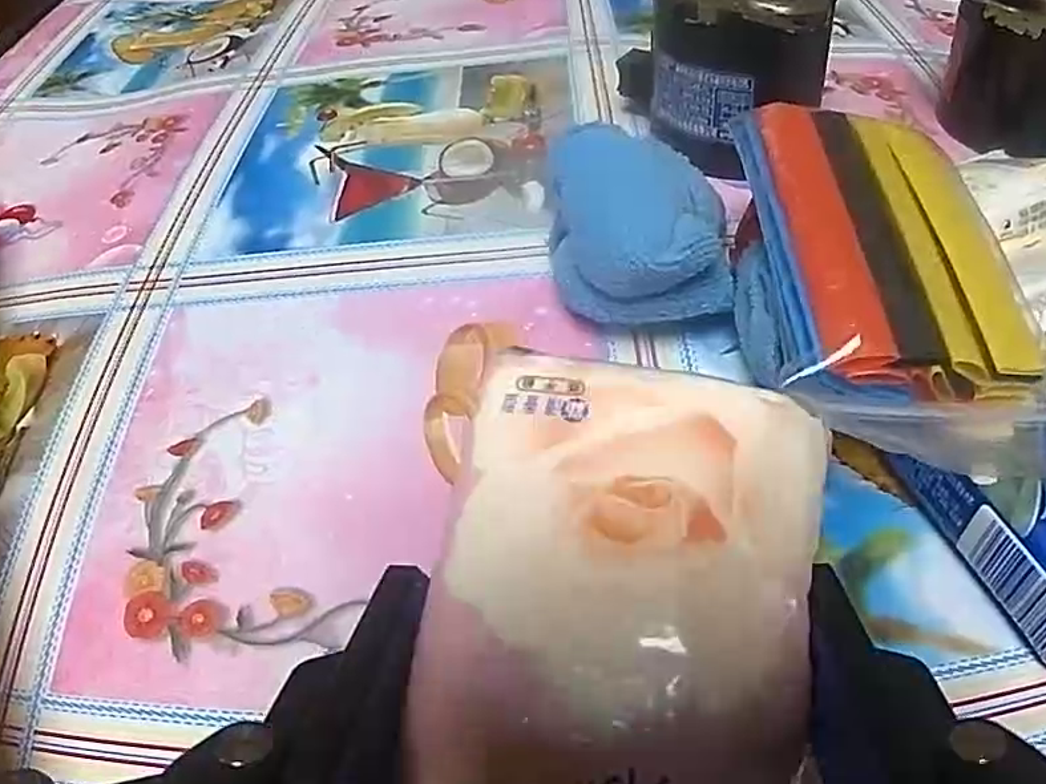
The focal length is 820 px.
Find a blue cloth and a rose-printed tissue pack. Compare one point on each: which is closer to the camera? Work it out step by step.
Blue cloth: pixel (638, 219), depth ≈ 18.0 cm
Rose-printed tissue pack: pixel (609, 688), depth ≈ 9.4 cm
Depths: 9.4 < 18.0
Closer: rose-printed tissue pack
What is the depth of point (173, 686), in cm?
14.0
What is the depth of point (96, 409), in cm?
19.2
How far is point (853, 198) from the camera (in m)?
0.172
